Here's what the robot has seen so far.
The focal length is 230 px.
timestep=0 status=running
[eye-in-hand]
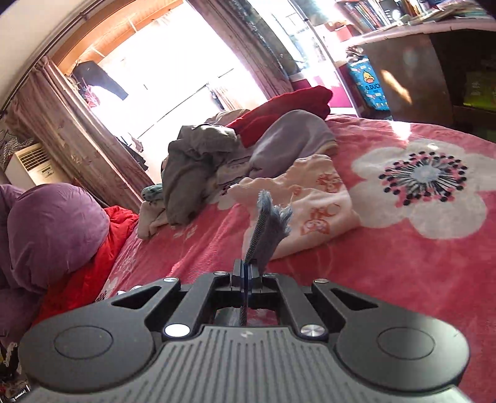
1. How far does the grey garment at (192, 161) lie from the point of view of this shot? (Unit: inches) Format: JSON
{"answer_in": 25.2}
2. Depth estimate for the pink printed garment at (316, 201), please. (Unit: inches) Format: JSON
{"answer_in": 11.1}
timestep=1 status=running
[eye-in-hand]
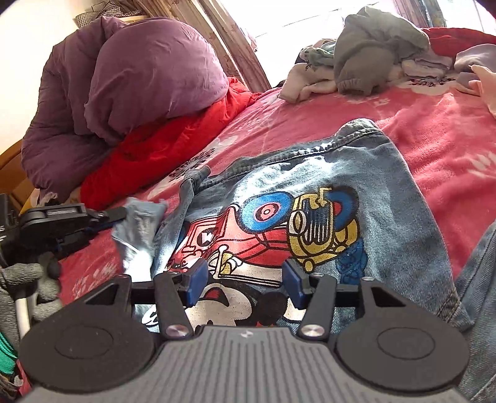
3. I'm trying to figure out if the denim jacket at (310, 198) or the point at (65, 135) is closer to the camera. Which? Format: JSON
{"answer": "denim jacket at (310, 198)"}
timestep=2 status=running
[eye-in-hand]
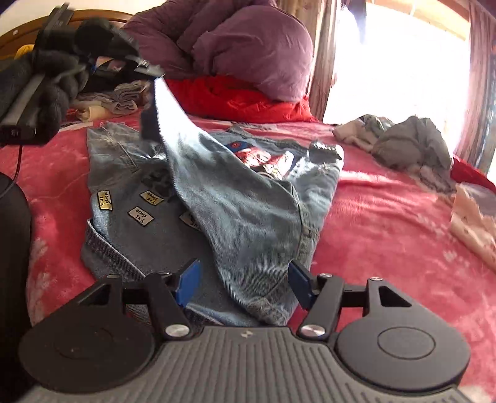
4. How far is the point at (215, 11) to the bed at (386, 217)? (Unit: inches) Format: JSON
{"answer_in": 35.2}
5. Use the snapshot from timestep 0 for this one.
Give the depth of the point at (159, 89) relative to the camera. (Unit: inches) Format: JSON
{"answer_in": 113.8}
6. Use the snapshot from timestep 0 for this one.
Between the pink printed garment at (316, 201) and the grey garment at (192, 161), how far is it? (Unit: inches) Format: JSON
{"answer_in": 17.6}
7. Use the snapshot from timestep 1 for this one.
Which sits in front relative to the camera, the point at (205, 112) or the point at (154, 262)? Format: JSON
{"answer": "point at (154, 262)"}
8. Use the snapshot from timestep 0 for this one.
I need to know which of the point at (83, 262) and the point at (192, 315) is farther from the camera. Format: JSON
{"answer": "point at (83, 262)"}
